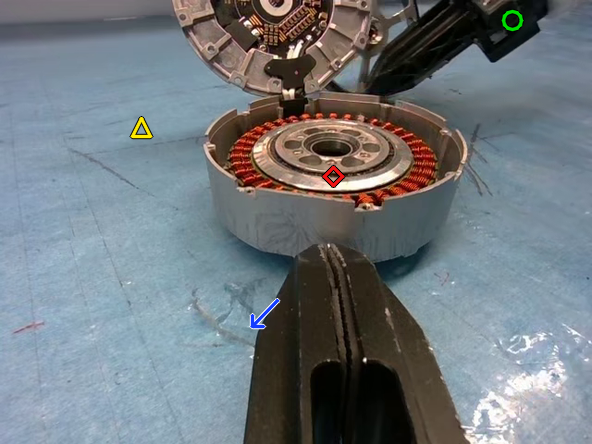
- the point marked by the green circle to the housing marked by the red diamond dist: 0.145 m
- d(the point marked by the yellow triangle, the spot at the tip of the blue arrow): 0.170 m
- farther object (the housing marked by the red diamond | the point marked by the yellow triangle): the point marked by the yellow triangle
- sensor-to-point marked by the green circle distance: 0.187 m
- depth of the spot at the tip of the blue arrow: 0.111 m
